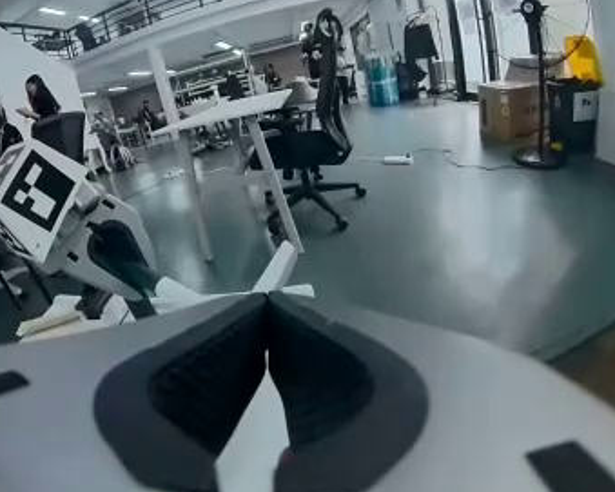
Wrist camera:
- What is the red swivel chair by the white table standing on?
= The chair is black, not red; it stands on the shiny floor.
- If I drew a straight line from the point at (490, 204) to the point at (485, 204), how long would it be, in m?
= 0.03
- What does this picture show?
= A wide-angle view over a gripper's dark fingertips into a large open office or workshop, with desks, a black swivel chair, people in the background and a shiny floor.
